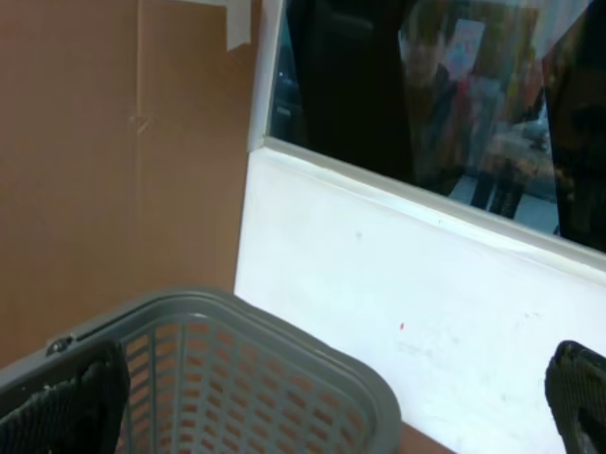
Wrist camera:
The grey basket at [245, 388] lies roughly 44.9 cm from the fingertips.
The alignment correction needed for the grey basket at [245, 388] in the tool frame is 10.1 cm to the left and 32.9 cm down.
